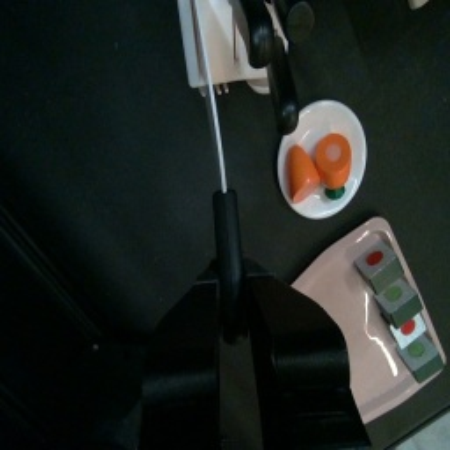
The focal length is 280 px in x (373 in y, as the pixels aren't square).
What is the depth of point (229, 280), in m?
0.116
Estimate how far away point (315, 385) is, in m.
0.072
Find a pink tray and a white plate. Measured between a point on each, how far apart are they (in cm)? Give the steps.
Pink tray: pixel (357, 308), depth ≈ 35.3 cm
White plate: pixel (315, 129), depth ≈ 29.1 cm
Offset in the image plane ≈ 17.4 cm
Depth offset = 35.3 − 29.1 = 6.2 cm
Total distance = √(offset in the image plane² + depth offset²) = √(17.4² + 6.2²) = 18.5 cm
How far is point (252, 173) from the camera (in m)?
0.310
